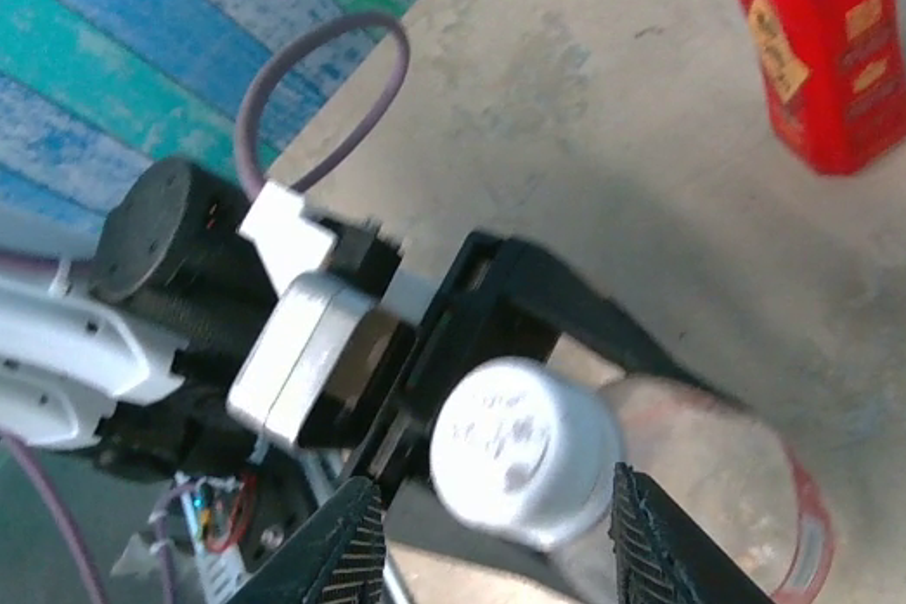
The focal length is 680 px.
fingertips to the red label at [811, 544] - Right 4 in; down 3 in; forward 3 in.
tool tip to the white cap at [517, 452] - 1 in.
